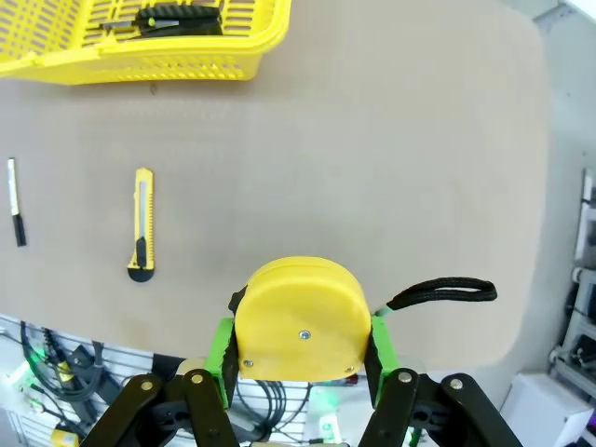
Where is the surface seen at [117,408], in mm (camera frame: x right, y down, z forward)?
(-54, 53, 82)

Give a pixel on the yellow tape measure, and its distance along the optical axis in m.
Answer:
(300, 321), 0.124 m

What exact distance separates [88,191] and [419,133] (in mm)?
444

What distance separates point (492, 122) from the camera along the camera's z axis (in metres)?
0.413

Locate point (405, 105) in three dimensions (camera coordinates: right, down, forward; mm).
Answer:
(138, -163, 403)

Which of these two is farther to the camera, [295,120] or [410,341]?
[410,341]

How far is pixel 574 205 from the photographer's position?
138.1 cm

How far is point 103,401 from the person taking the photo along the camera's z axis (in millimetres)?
585

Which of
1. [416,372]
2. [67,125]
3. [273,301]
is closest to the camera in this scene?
[416,372]

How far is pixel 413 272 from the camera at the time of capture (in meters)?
0.433

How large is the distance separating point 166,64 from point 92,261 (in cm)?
28.1

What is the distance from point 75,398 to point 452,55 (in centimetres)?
91.6

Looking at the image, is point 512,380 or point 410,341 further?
point 512,380

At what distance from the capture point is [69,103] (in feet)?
1.225

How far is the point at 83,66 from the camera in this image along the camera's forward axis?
25.9cm

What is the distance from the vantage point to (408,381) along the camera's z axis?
9.3 cm

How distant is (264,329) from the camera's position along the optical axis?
0.125 meters

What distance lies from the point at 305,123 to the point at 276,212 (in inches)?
4.54
